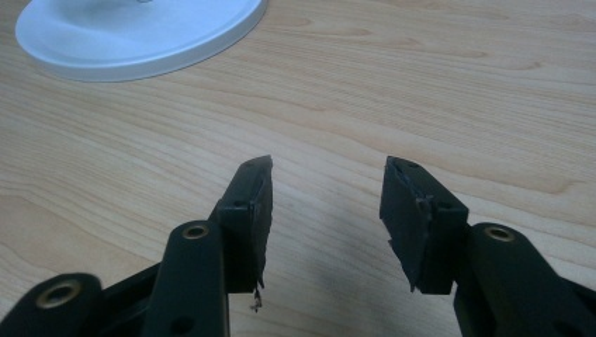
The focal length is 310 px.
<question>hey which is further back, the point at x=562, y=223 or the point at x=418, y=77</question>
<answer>the point at x=418, y=77</answer>
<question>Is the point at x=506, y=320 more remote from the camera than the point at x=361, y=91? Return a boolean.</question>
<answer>false</answer>
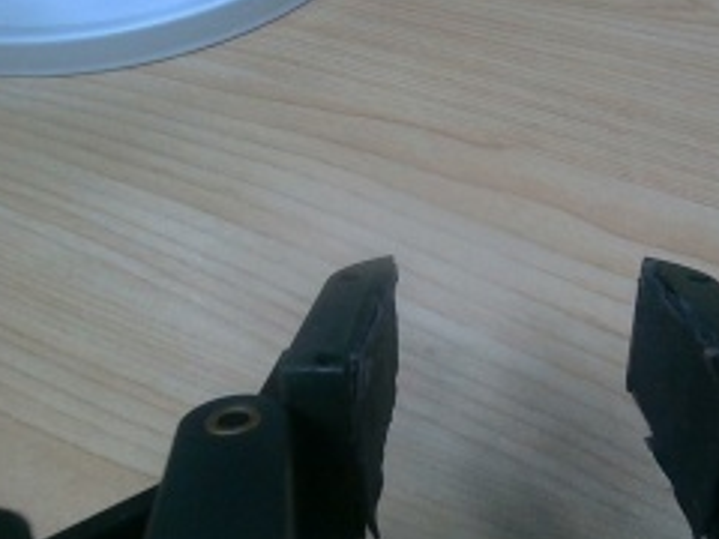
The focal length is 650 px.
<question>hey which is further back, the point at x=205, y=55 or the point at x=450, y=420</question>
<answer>the point at x=205, y=55</answer>
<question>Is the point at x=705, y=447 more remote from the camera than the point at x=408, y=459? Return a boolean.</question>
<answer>false</answer>
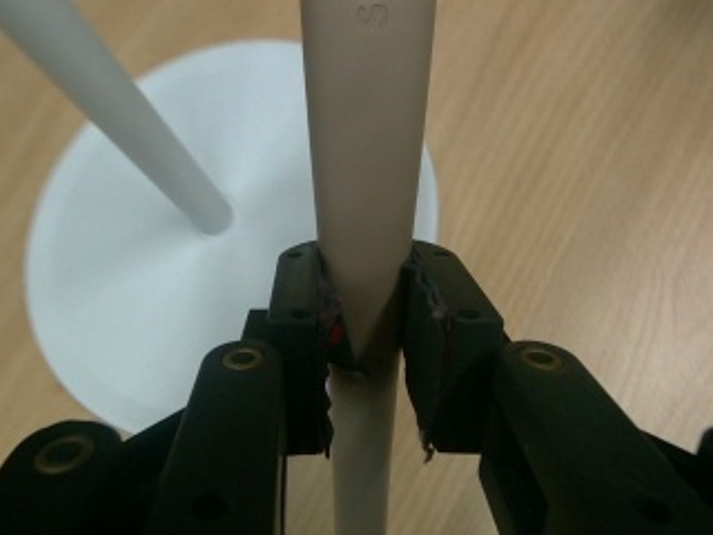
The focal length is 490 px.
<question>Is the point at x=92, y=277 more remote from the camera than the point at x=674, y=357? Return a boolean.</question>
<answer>true</answer>
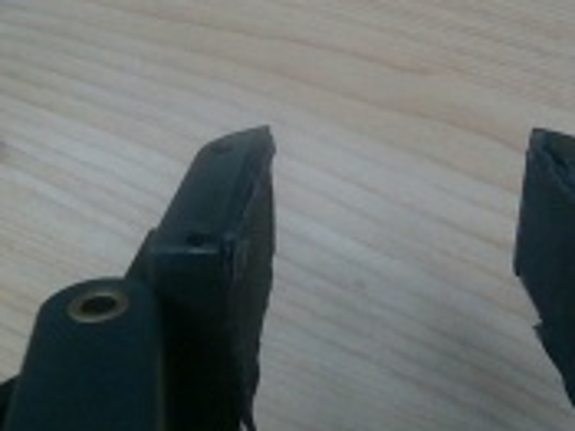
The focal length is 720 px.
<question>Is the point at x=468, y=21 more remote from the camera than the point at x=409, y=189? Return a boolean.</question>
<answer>true</answer>
